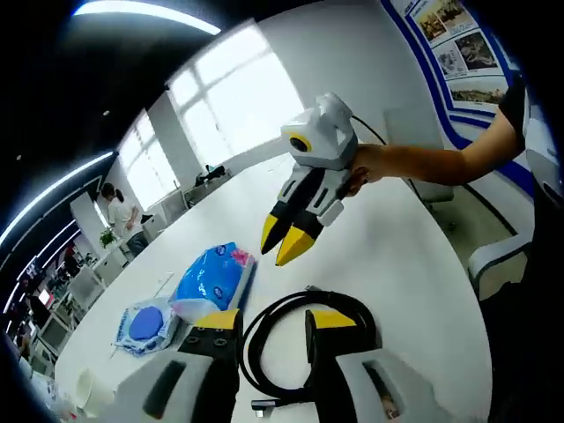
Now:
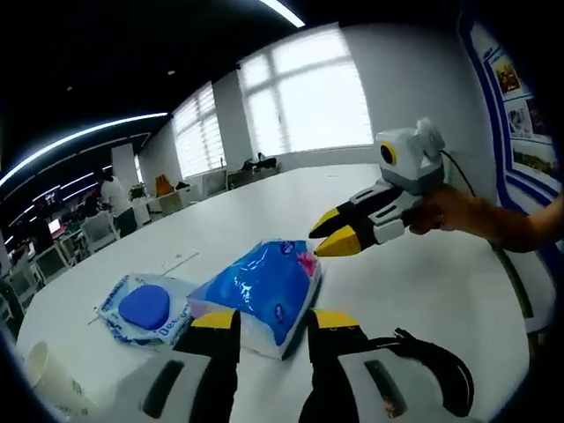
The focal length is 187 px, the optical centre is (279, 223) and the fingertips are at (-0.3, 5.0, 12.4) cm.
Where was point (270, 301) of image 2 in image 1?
[212, 286]
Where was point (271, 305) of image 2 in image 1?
[211, 288]
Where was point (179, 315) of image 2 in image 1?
[168, 318]
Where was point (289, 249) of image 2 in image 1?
[222, 251]
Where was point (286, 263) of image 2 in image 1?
[223, 260]
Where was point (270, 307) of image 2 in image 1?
[210, 289]
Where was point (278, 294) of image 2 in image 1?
[218, 281]
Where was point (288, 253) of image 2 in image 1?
[223, 254]
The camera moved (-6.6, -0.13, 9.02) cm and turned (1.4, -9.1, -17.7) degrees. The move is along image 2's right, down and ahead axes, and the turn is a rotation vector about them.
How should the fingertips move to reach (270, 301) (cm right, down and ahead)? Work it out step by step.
In image 1: (212, 286)
Lens distortion: too large to triangulate
Depth by eye ~ 14.5 cm
Right of the camera ~ -0.8 cm
Down from the camera ~ 6.5 cm
From the fingertips = (right, down, depth) - fingertips = (-0.8, 6.5, 14.5) - (-0.3, 5.0, 12.4) = (-0.5, 1.5, 2.1) cm
Would closing now pinch that exact spot? no
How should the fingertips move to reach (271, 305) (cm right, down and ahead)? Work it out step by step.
In image 1: (211, 288)
Lens distortion: too large to triangulate
Depth by eye ~ 14.3 cm
Right of the camera ~ -0.6 cm
Down from the camera ~ 6.7 cm
From the fingertips = (right, down, depth) - fingertips = (-0.6, 6.7, 14.3) - (-0.3, 5.0, 12.4) = (-0.3, 1.7, 1.9) cm
Would closing now pinch that exact spot? no
